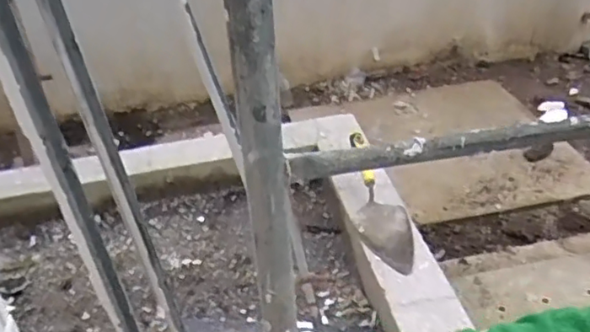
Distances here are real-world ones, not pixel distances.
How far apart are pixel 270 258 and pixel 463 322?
44.0cm

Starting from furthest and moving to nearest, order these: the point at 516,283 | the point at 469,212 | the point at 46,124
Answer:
the point at 469,212, the point at 516,283, the point at 46,124

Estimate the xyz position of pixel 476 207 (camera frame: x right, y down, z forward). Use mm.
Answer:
(623, 143, 2058)

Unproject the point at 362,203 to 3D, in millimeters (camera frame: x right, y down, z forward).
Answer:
(131, 74, 1177)

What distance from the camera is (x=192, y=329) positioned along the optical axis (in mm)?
1007

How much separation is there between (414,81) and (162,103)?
1188mm

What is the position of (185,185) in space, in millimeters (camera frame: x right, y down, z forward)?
(-252, 45, 1377)

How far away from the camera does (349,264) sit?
46.70 inches

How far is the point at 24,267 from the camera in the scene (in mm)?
1254

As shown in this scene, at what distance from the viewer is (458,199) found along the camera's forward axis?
205.4 centimetres

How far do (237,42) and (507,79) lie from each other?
2.50m

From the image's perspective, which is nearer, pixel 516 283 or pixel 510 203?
pixel 516 283

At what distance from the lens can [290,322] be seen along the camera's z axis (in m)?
0.71

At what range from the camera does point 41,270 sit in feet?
4.07

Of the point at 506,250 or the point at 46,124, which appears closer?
the point at 46,124

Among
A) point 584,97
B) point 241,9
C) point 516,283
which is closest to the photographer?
point 241,9

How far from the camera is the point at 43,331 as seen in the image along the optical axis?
3.613ft

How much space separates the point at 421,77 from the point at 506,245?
122.2 centimetres

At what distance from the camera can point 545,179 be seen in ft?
6.96

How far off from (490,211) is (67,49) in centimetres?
170.8

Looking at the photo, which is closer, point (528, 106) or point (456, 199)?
point (456, 199)

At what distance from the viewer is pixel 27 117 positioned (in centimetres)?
61.1

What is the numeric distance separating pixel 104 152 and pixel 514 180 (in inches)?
67.34
